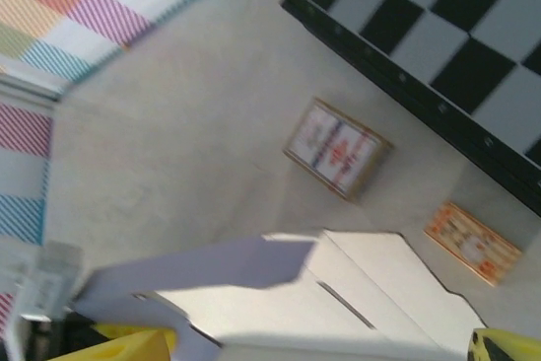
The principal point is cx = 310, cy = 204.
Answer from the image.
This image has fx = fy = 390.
Taking the point where the gripper's fingers meet when closed as the origin, give the x, y, z location of the orange-striped card pack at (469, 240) in cm along the camera axes, x right, y down, z forward.
=> (10.5, -1.1, 16.6)
